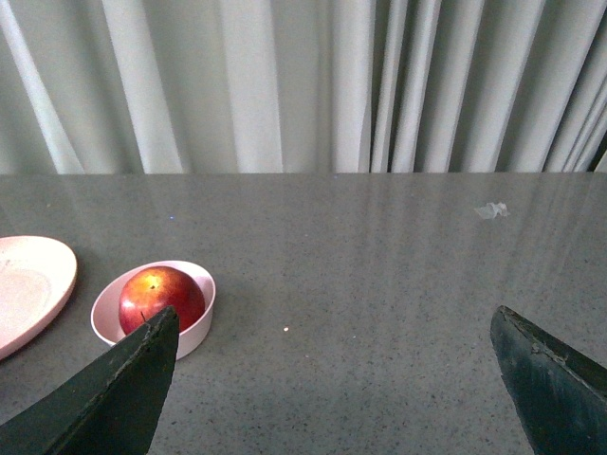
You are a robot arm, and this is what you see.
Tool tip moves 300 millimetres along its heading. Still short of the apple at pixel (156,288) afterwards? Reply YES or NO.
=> NO
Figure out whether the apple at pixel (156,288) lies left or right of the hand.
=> left
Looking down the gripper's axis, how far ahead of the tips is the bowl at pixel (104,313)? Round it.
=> 0.21 metres
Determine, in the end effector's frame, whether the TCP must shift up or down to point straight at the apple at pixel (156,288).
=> down
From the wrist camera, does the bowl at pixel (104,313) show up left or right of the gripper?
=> left
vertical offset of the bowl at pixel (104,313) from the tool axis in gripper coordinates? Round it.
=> 0.19 metres down
